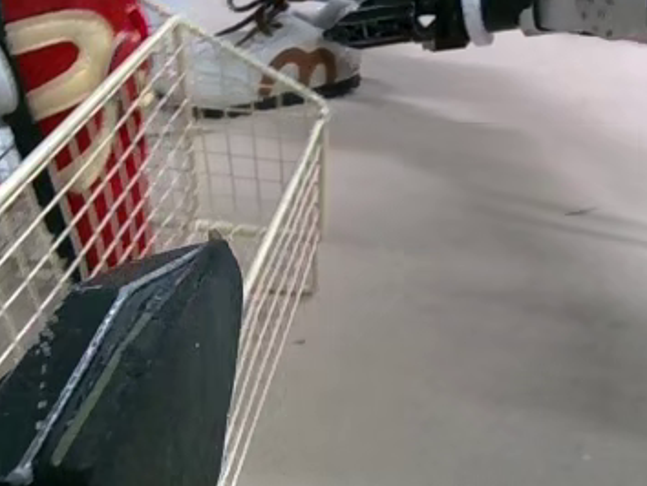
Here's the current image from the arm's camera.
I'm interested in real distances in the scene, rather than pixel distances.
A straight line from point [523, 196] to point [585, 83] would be 18.3 centimeters long.
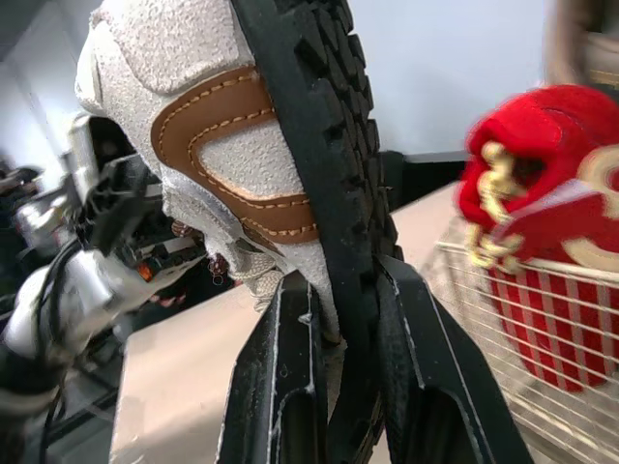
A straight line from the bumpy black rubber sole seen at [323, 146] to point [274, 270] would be 4.6 centimeters long.
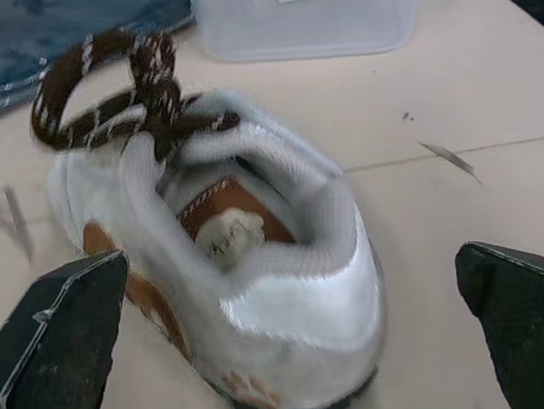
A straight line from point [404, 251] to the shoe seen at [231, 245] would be 7.8 centimeters long.
